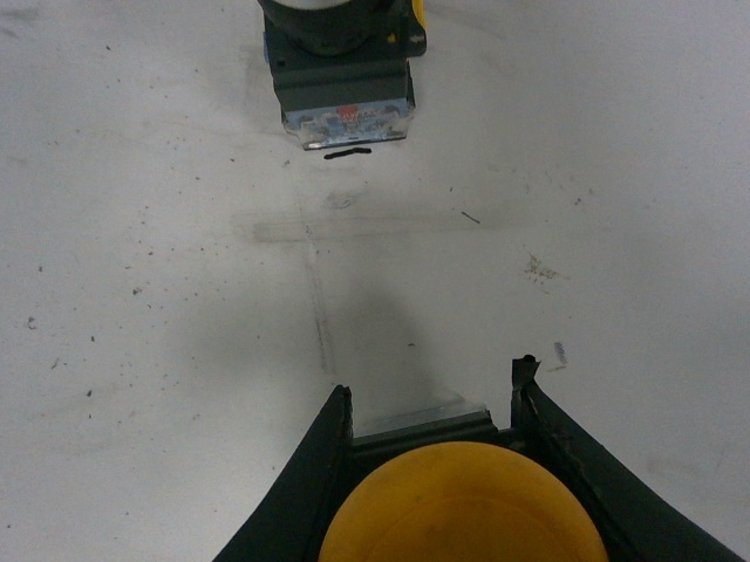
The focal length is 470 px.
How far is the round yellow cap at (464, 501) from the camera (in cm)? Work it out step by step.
Real size: about 3.2 cm
Edge pixels: (345, 501), (579, 501)
Size in the image = 579 - 345 = 234 px
Distance from the camera = focal length * real size / size in the image = 470 * 3.2 / 234 = 6.4 cm
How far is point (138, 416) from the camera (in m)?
0.139
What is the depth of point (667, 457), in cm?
13.0
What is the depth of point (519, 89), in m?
0.145
